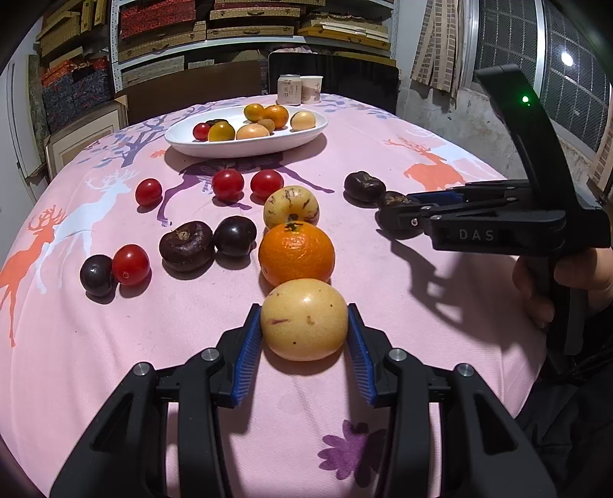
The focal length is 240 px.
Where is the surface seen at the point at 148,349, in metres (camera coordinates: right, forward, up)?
(-0.091, 0.109, -0.057)

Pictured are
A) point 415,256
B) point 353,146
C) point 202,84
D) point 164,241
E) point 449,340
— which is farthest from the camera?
point 202,84

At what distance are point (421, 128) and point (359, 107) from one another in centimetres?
19.4

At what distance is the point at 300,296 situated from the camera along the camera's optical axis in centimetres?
10.4

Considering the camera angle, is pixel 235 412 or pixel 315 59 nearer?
pixel 235 412

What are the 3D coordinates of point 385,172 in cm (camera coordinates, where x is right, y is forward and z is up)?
(10.4, 27.5, 10.2)

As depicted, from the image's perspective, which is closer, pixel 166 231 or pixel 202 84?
pixel 166 231

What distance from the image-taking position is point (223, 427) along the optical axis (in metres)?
0.08

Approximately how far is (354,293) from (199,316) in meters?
0.10

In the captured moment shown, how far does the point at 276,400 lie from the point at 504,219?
0.469ft

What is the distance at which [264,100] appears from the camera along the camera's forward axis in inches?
22.79

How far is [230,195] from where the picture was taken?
20.8 cm

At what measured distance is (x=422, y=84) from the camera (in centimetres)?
123.1

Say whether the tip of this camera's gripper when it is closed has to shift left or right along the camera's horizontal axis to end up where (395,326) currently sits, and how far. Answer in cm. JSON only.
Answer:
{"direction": "right", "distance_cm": 5.6}

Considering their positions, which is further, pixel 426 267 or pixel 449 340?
pixel 426 267

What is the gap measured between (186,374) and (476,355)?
0.513 ft

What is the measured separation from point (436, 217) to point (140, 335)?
192 mm

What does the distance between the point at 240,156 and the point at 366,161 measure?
0.16 meters

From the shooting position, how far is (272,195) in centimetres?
16.5

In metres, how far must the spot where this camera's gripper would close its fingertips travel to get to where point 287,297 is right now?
0.03

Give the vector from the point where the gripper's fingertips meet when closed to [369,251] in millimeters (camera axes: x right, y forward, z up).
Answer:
(50, 44, 35)

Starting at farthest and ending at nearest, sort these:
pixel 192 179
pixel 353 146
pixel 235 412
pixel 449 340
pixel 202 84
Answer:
pixel 202 84 → pixel 353 146 → pixel 192 179 → pixel 449 340 → pixel 235 412

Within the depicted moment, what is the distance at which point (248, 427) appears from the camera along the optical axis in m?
0.09

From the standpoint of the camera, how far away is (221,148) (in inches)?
9.29

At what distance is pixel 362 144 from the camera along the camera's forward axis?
0.34 metres

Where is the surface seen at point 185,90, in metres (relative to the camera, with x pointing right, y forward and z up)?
(-0.678, 0.993, 0.931)

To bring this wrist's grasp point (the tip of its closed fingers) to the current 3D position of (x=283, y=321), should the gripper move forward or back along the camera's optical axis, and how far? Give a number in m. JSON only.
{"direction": "back", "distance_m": 0.031}
